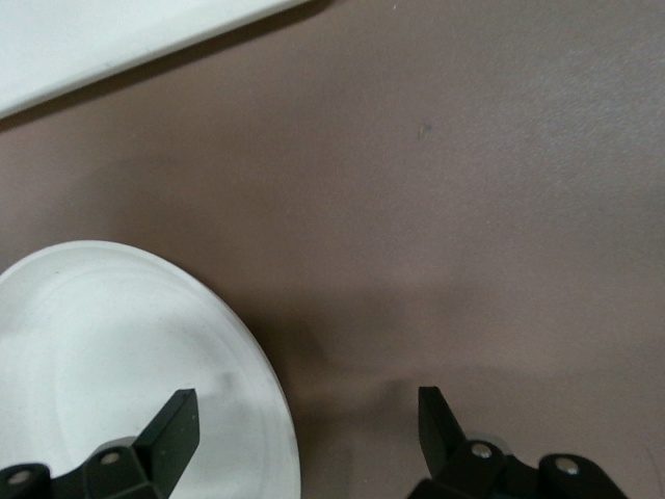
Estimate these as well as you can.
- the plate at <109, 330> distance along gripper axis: 0.04 m
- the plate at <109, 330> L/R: Left
